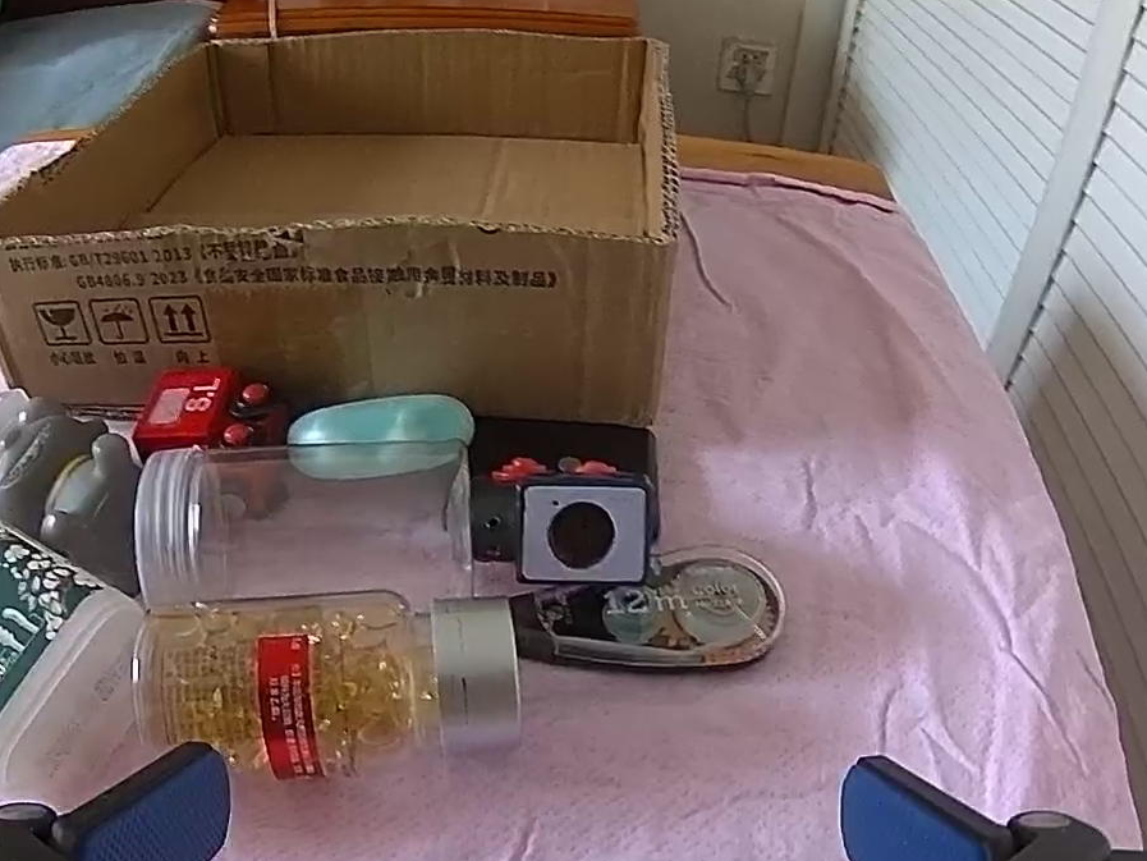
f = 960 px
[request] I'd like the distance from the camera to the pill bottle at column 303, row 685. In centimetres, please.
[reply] Looks like 21.1 cm.
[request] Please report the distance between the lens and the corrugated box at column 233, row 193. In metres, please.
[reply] It's roughly 0.437 m from the lens.
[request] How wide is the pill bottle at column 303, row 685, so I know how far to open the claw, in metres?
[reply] I'd say 0.043 m.
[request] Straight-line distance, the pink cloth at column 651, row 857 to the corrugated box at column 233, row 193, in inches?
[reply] ~14.7 in
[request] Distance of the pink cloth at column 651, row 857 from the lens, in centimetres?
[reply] It's roughly 22.7 cm from the lens.
